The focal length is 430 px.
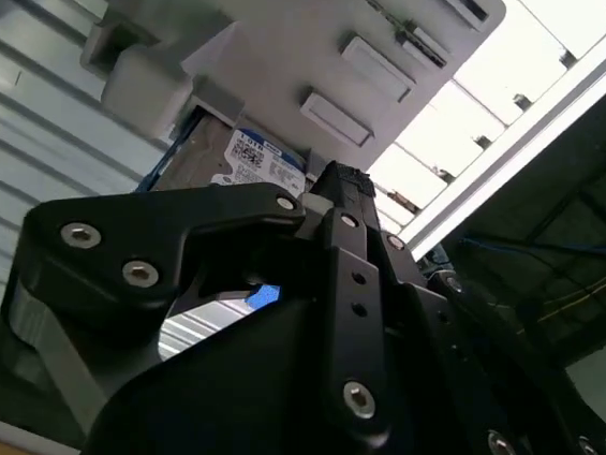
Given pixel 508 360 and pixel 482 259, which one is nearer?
pixel 508 360

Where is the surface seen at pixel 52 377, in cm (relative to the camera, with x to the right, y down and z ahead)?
(-4.1, 2.5, 7.1)

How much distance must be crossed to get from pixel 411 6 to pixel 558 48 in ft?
0.369

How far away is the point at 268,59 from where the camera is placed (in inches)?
11.63

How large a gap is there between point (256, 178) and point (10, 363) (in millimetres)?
193

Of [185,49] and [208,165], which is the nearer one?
[185,49]

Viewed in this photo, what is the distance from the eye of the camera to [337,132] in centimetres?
31.3

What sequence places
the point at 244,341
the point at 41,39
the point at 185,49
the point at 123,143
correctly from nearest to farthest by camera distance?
the point at 244,341, the point at 185,49, the point at 41,39, the point at 123,143

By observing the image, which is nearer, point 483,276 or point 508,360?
point 508,360

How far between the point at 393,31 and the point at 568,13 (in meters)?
0.120

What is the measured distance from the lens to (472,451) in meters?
0.063

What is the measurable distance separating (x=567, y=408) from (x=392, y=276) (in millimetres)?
47

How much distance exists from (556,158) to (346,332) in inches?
52.69

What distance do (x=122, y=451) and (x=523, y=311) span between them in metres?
1.679

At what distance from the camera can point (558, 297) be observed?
1.458 meters

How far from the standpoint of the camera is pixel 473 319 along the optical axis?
10.6 centimetres

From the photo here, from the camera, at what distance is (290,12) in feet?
0.911

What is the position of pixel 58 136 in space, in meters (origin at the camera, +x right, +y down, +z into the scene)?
(-0.198, -0.073, 0.346)

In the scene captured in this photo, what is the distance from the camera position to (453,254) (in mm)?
1382

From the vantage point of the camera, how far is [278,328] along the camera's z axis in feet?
0.266

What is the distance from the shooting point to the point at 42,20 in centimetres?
29.6

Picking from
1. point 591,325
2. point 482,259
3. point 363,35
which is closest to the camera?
point 363,35

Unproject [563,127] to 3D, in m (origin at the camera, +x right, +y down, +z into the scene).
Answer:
(0.202, -0.078, 0.318)
